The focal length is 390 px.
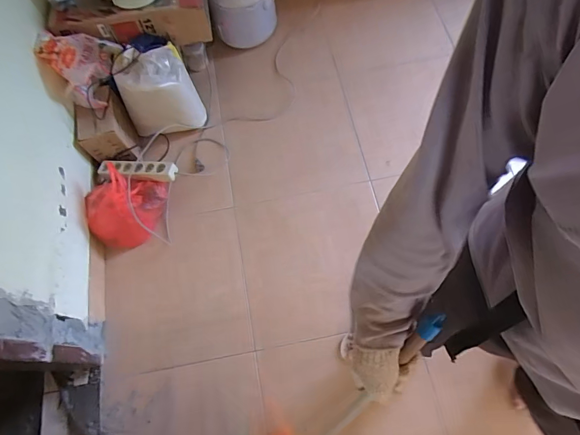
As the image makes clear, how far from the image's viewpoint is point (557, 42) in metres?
0.169

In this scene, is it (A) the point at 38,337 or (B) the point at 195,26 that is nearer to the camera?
(A) the point at 38,337

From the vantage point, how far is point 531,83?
0.643 feet

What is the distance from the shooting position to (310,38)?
1.629 meters

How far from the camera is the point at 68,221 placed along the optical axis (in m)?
1.130

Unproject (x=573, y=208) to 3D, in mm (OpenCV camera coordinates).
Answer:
(154, -5, 210)

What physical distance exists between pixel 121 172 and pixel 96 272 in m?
0.332

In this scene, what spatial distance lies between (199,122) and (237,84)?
0.246m

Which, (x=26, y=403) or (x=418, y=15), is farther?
(x=418, y=15)

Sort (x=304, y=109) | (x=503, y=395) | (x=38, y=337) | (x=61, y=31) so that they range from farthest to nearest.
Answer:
(x=304, y=109) > (x=61, y=31) > (x=503, y=395) > (x=38, y=337)

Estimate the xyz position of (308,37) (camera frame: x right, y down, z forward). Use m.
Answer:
(0.080, -0.759, 1.628)

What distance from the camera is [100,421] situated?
44.61 inches

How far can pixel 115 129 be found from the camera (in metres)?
1.294

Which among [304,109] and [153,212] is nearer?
[153,212]

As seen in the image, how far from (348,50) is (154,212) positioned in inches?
41.14

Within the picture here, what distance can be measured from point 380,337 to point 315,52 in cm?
144.0

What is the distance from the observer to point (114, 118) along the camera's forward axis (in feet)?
4.282

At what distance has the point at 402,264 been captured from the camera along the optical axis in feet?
1.339

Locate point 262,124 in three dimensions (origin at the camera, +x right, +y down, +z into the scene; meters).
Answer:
(-0.109, -0.364, 1.520)

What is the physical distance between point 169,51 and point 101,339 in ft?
3.057

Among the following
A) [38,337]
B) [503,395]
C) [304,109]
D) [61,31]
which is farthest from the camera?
[304,109]

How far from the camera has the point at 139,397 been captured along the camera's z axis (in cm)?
114.7

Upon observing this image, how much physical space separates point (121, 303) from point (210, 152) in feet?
1.984
